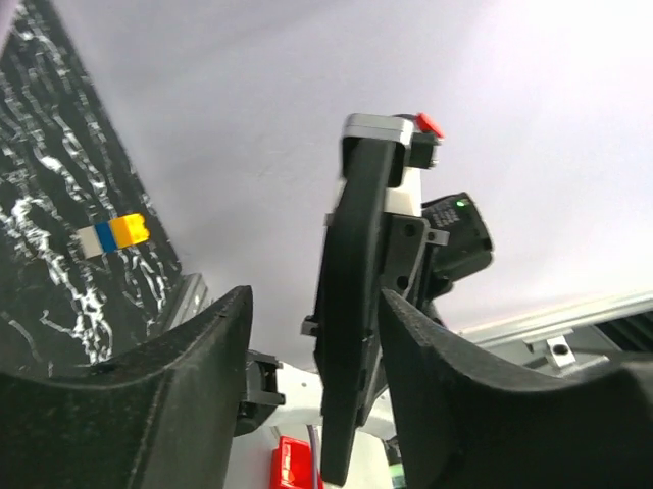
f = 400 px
Depth to the spot at pixel (529,22), please. Give it in inches. Tell me briefly. Answer: Depth: 21.5 inches.
Can you tell how far the spot at pixel (126,182) is from the camera in inches? Tell me briefly. Answer: I'd estimate 22.3 inches.
How much more distant from the viewpoint is the spot at pixel (640,322) than the spot at pixel (458,406) in inches? Tell me briefly. Answer: The gap is 113.5 inches.
Which is nearer in depth, the spot at pixel (194,109) or the spot at pixel (648,228)? Tell me briefly. Answer: The spot at pixel (194,109) is closer to the camera.
What is the distance between the camera and the spot at pixel (155,209) in inches? Tell me briefly. Answer: I'd say 25.1 inches.
Give me the direct distance from the spot at pixel (194,109) to the spot at pixel (640,322). Give it in inches. Tell me briefly. Answer: I'd say 141.1 inches.
